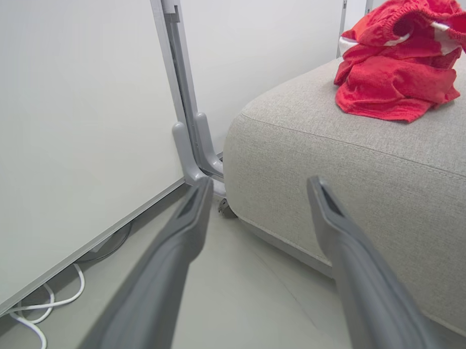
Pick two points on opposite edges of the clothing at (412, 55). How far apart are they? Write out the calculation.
Real span ≈ 16.1 cm
Endpoints: (340, 46), (455, 61)
Span in the image = √((455 − 340)² + (61 − 46)²) = 116 px
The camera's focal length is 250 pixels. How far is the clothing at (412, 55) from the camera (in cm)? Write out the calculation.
Distance from the camera = focal length × real span / span in the image = 250 × 16.1 / 116 = 34.7 cm
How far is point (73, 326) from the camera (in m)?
0.458
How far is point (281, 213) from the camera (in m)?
0.433
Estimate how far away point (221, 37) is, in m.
0.679
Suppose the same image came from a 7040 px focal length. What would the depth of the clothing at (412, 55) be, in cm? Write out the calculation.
Distance from the camera = focal length × real span / span in the image = 7040 × 16.1 / 116 = 977.1 cm
